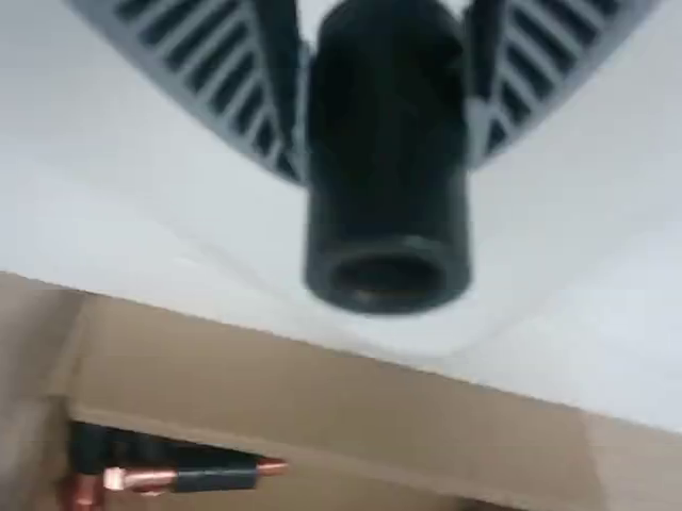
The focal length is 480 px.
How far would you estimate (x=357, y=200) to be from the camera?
110mm

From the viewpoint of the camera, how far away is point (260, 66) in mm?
102

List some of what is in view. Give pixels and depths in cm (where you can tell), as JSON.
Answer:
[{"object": "box wall", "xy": [321, 395]}, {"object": "black sleeve", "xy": [386, 245], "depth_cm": 10.7}]

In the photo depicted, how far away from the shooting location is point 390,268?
5.00 inches

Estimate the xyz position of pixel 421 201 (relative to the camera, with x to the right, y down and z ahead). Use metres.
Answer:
(0.016, -0.012, 0.109)

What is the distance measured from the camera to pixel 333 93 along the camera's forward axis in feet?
0.395

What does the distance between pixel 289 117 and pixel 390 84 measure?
1.02 inches

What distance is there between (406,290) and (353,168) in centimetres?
3.6

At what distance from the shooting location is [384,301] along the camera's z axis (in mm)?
130

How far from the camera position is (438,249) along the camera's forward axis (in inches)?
4.28

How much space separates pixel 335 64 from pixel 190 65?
41 mm

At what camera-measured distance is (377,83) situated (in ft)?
0.383

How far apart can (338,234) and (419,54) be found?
0.050m

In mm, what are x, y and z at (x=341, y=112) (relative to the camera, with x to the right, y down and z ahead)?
(-3, -35, 118)

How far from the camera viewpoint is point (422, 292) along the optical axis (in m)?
0.125
